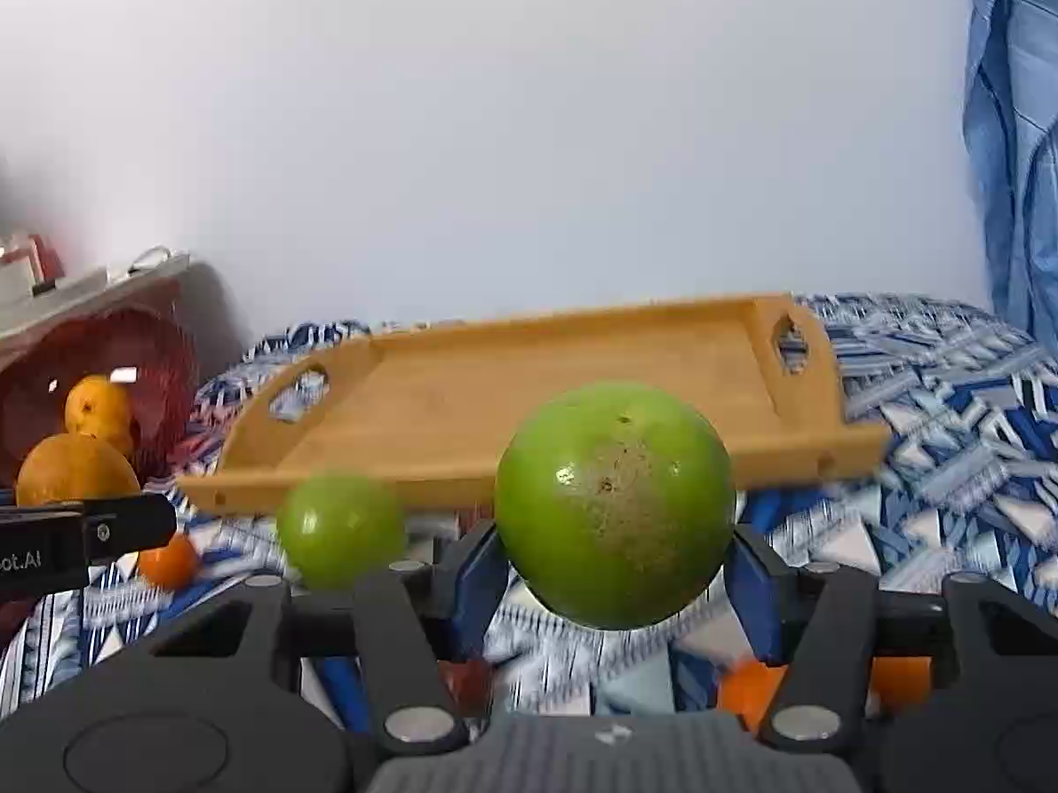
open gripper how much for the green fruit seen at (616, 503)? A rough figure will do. I'd put it at 5cm.
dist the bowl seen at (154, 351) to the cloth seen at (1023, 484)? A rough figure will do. They're about 63cm apart.
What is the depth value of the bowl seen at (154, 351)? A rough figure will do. Around 47cm.
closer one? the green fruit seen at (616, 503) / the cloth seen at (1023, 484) Should be the green fruit.
